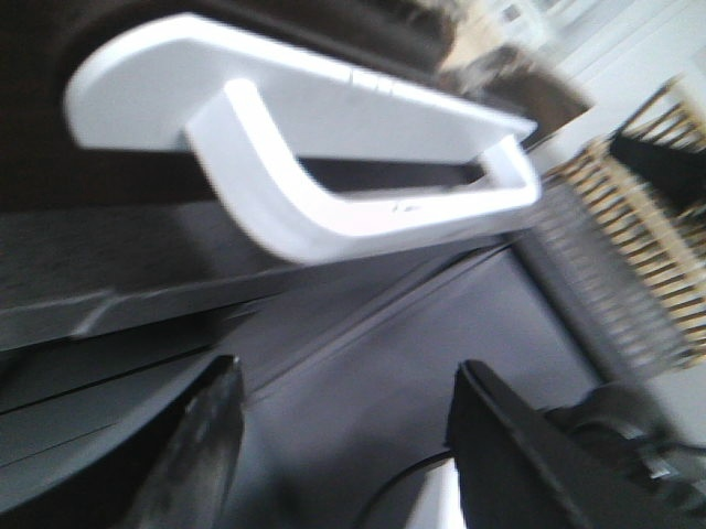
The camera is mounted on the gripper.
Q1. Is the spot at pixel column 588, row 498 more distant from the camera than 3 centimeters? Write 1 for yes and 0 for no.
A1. 1

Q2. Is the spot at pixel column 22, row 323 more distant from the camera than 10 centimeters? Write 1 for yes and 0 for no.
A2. 1

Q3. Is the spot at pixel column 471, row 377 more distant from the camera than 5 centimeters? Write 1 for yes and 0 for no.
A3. 1

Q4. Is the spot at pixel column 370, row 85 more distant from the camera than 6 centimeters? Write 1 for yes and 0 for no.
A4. 1

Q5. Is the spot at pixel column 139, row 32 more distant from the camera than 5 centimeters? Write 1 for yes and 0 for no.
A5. 1

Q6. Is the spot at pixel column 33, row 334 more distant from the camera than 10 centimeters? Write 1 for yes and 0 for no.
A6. 1

